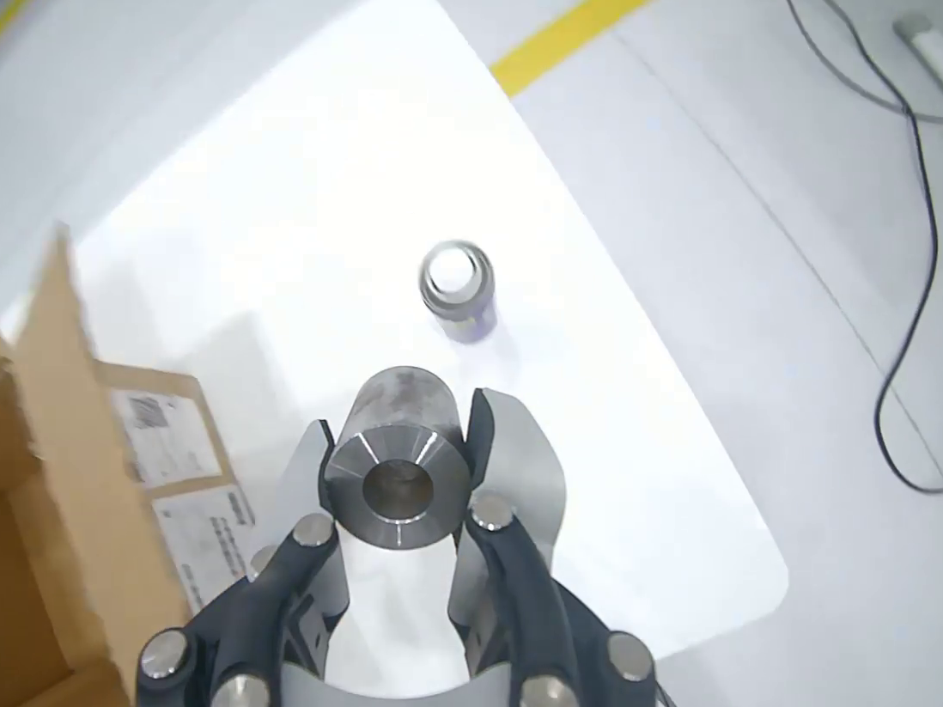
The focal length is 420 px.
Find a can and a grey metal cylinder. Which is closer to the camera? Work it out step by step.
Can: pixel (463, 296), depth ≈ 23.8 cm
Grey metal cylinder: pixel (398, 470), depth ≈ 11.9 cm
Depths: 11.9 < 23.8
Closer to the camera: grey metal cylinder
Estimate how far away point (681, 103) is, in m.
0.80
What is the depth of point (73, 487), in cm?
20.9
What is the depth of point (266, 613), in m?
0.07
